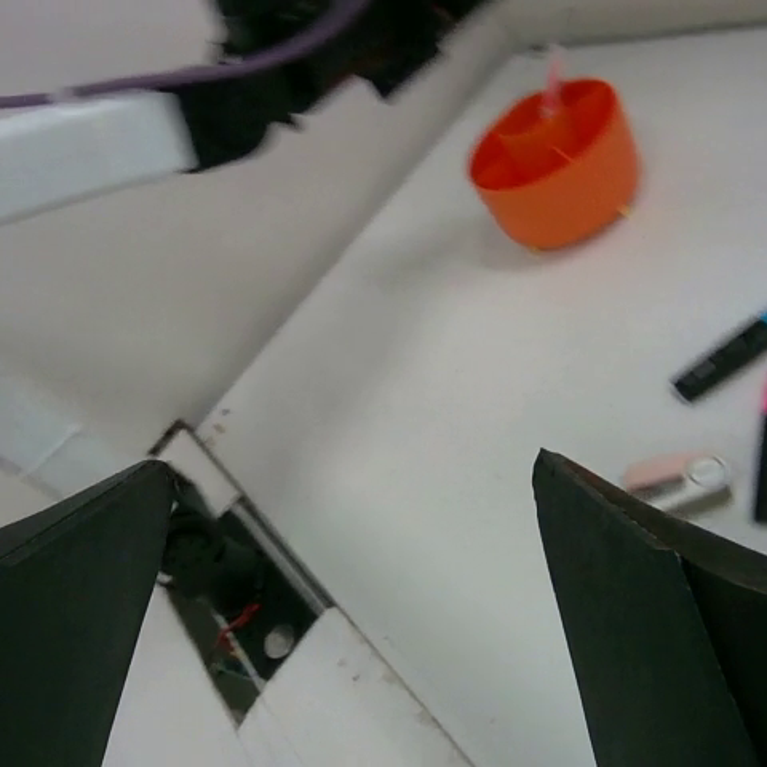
### Based on the photo, is the orange organiser at (553, 176) narrow enough to grip with fingers that open to 20 cm?
Yes

### Tell me: right or left, which way does the orange organiser at (553, 176) have to move to be centred across the width of the photo?
left

